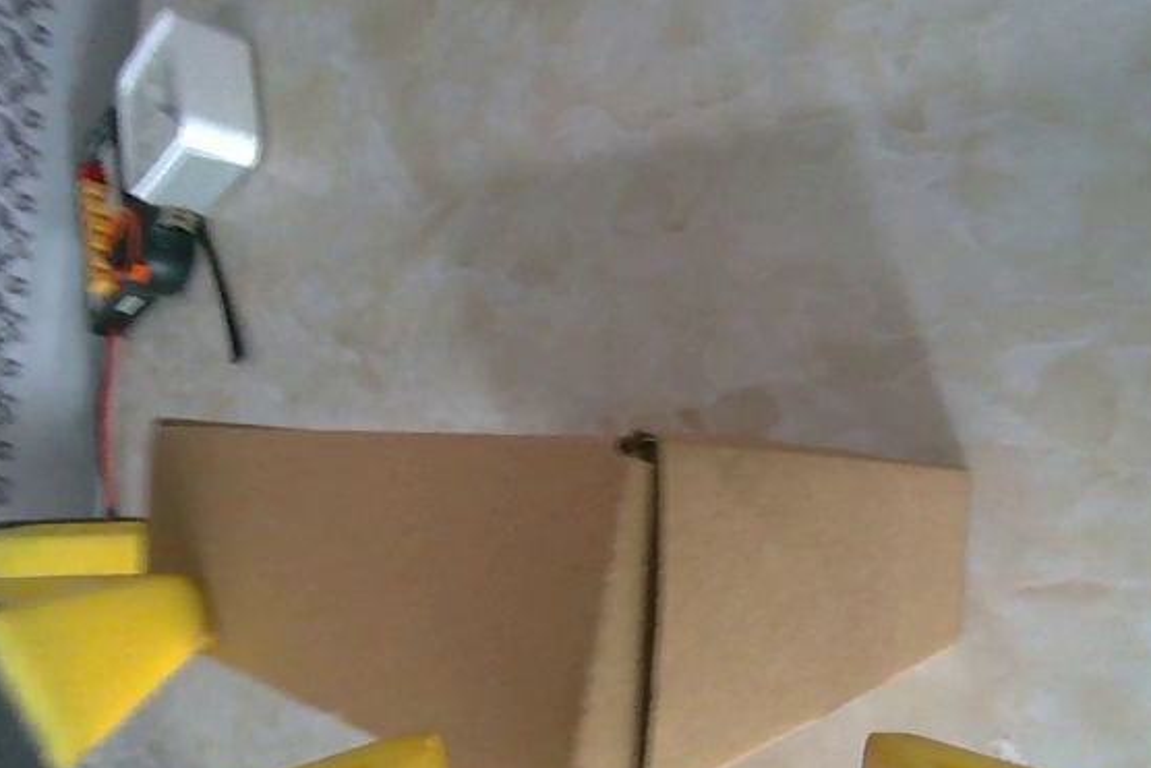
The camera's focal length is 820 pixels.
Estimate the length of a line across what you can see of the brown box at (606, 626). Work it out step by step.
True size ≈ 18.2 cm
Opposite edges: (211, 615), (954, 636)
Size in pixels = √((954 - 211)² + (636 - 615)²) = 743 px
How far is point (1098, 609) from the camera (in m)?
0.21
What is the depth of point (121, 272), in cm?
49.0
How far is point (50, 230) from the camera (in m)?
0.59
